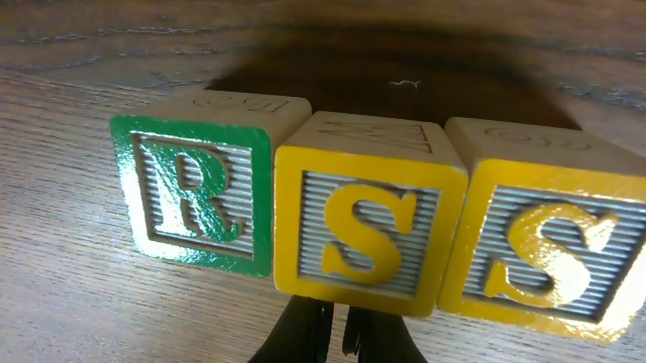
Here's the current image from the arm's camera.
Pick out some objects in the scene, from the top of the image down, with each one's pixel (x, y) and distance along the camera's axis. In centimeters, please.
- green wooden letter block: [196, 169]; 5.8 cm
- yellow wooden letter block: [367, 209]; 5.5 cm
- yellow wooden letter block: [550, 236]; 5.1 cm

